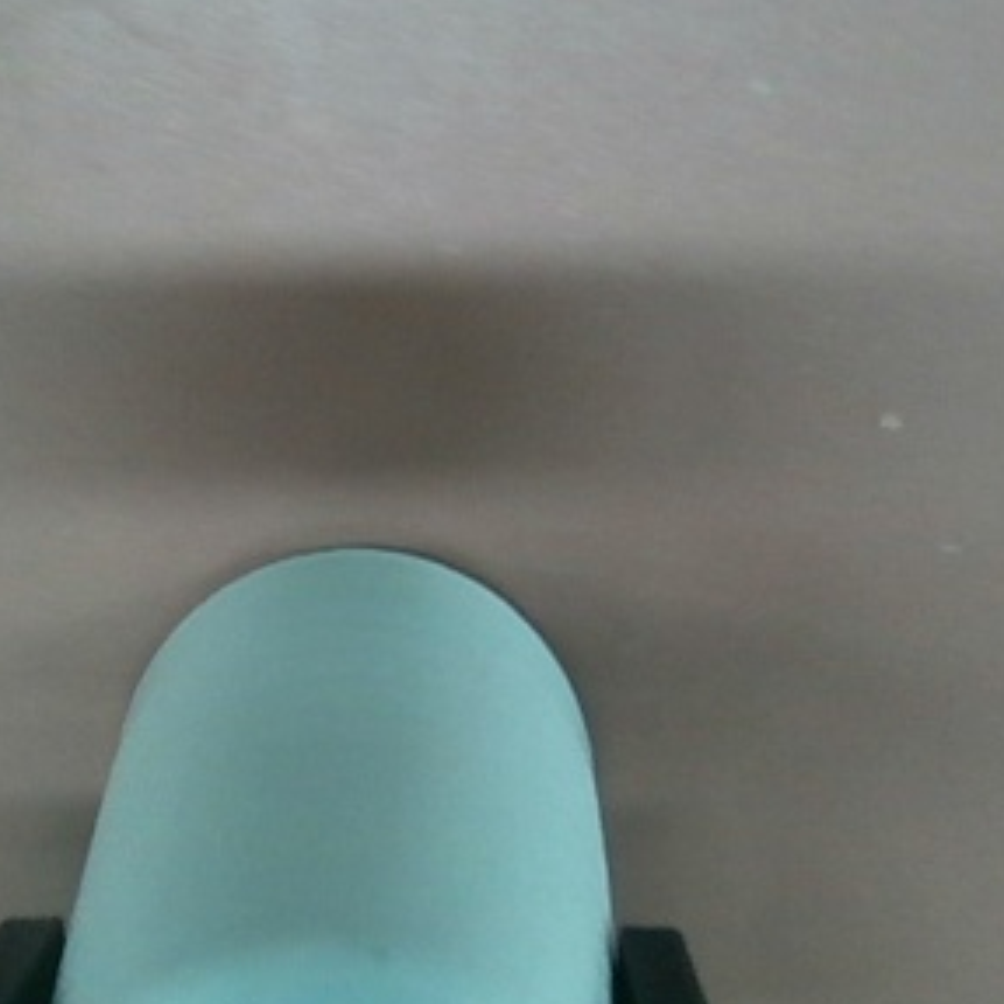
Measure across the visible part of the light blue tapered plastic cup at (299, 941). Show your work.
Real span ~ 5.4 cm
Endpoints: (71, 941), (610, 941)
Span in pixels = 610 - 71 = 539 px
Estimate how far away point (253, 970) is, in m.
0.119
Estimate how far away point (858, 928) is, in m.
0.204
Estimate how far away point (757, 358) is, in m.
0.183
